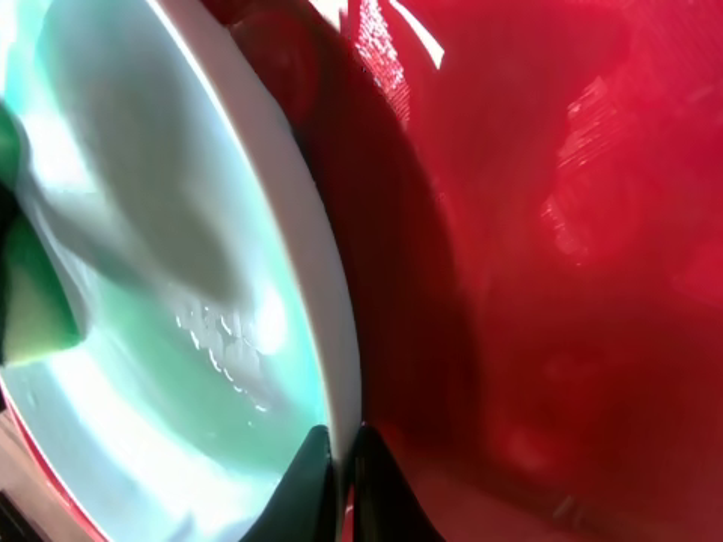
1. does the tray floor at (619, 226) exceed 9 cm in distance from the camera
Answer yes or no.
no
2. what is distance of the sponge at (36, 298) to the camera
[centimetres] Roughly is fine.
15 cm
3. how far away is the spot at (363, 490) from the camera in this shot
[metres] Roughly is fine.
0.07 m
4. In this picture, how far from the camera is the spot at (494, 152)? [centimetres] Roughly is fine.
7 cm
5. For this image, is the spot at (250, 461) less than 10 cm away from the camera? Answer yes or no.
no
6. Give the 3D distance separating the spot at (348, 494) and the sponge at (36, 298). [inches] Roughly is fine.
5 in
